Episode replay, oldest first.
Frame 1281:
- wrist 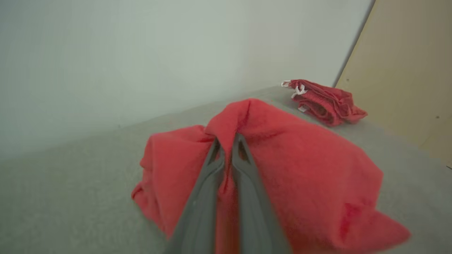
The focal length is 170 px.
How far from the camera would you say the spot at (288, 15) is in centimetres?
approx. 60.5cm
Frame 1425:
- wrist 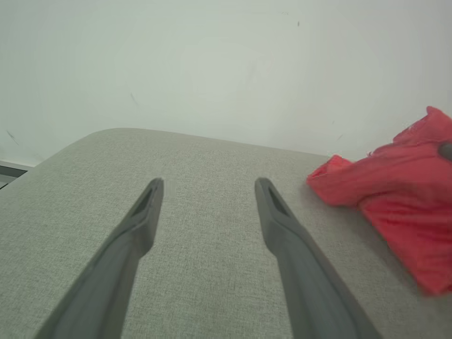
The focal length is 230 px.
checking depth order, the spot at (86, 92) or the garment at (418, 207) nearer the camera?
the garment at (418, 207)
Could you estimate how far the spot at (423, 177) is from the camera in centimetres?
approx. 21.3cm
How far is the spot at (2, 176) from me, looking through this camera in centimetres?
approx. 71.0cm
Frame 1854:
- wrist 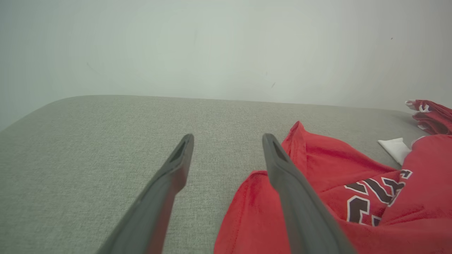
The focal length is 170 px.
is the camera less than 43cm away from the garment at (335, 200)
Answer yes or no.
yes
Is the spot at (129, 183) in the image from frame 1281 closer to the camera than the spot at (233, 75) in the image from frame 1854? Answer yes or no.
yes
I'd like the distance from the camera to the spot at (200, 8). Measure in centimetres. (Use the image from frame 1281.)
approx. 41.2cm
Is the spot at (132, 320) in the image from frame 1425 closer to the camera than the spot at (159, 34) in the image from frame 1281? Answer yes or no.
yes
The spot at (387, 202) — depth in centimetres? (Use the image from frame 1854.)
approx. 19.6cm
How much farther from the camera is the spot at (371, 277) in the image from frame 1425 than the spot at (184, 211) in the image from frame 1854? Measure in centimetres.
5.2cm
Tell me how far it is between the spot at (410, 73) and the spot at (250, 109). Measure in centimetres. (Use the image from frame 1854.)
approx. 74.1cm
